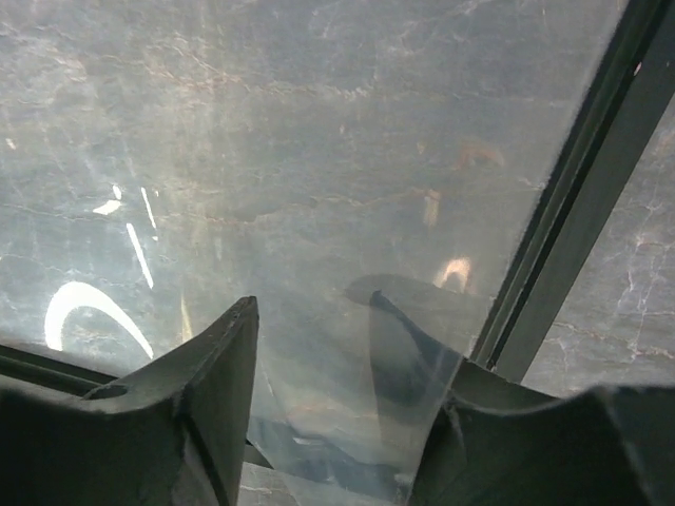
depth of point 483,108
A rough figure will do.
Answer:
roughly 181 mm
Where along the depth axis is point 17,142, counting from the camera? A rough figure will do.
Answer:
roughly 208 mm
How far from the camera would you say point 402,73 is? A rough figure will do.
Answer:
roughly 179 mm
